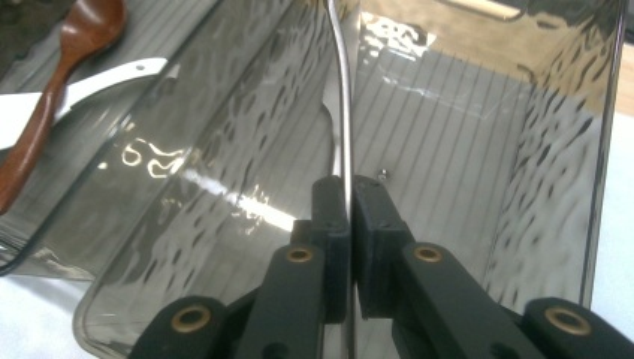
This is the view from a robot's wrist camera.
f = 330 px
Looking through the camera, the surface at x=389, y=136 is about 21.6 cm away.
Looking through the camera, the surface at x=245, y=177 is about 19.4 cm away.
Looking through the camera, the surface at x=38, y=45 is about 23.7 cm away.
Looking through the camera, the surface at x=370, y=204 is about 8.5 cm away.
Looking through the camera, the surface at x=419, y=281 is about 6.1 cm away.
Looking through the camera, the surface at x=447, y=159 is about 21.1 cm away.
